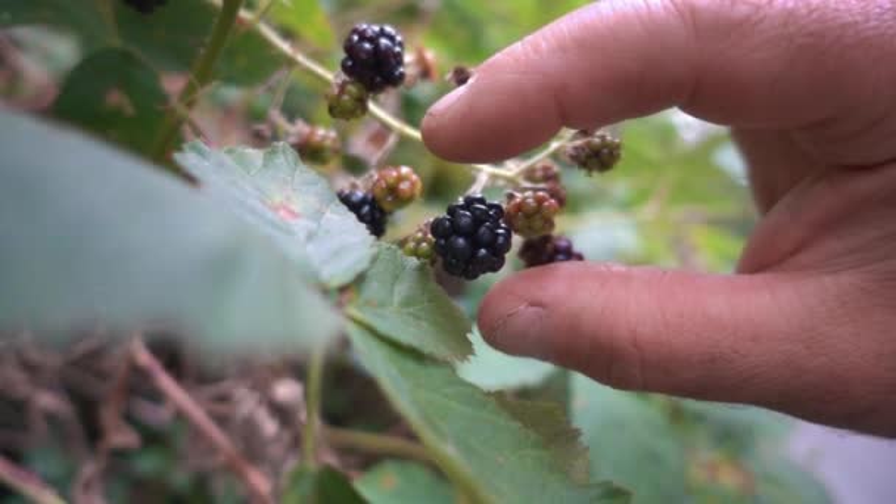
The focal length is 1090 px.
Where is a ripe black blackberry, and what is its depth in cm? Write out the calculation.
Location: (472, 238)
Edges: (463, 276), (481, 196)
Span in the image = √((481 − 463)² + (276 − 196)²) = 82 px
Physical span ≈ 1.8 cm
Distance from the camera = focal length × physical span / span in the image = 1090 × 1.8 / 82 = 23.9 cm
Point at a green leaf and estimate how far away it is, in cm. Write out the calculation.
Location: (286, 207)
Edges: (193, 142), (367, 264)
Span in the image = √((367 − 193)² + (264 − 142)²) = 213 px
Physical span ≈ 3.9 cm
Distance from the camera = focal length × physical span / span in the image = 1090 × 3.9 / 213 = 20.0 cm
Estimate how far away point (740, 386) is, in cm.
25.4
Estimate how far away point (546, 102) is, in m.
0.246
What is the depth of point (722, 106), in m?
0.249
